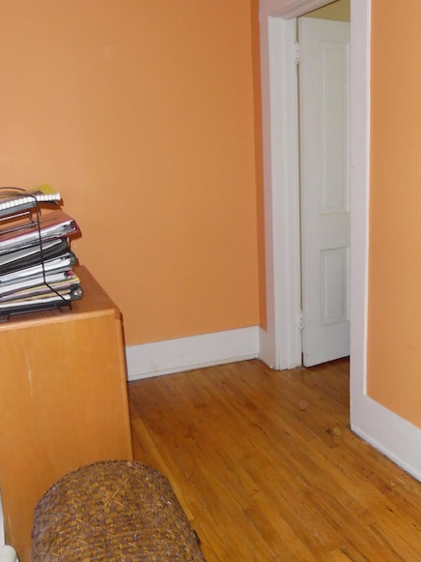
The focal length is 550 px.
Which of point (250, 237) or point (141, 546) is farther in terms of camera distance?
point (250, 237)

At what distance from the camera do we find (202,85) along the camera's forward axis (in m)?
3.08

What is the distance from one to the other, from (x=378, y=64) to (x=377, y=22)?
6.2 inches

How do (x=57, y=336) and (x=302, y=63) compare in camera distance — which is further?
(x=302, y=63)

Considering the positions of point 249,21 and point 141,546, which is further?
point 249,21

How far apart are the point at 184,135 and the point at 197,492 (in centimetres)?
189

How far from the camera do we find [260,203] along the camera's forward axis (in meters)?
3.29

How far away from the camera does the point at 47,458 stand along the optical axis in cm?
184

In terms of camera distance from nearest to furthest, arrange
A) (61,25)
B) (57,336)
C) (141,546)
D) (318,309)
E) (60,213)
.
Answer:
(141,546) → (57,336) → (60,213) → (61,25) → (318,309)

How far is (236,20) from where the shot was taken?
10.1 ft

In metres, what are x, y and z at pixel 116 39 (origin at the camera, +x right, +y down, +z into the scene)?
(-0.50, -1.28, 2.87)

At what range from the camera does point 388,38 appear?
80.6 inches

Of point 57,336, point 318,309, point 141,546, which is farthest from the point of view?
point 318,309

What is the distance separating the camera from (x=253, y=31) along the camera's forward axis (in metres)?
3.08

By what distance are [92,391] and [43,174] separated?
4.84ft

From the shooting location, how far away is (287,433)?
8.63ft

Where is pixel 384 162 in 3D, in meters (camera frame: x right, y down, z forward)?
(0.71, -0.48, 2.17)

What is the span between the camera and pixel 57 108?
285cm

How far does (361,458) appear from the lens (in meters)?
2.37

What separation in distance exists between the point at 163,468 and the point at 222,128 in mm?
1887

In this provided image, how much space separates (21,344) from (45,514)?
504 millimetres

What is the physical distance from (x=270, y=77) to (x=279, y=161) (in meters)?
0.45

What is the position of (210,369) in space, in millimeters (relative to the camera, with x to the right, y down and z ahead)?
(0, 538, 3394)
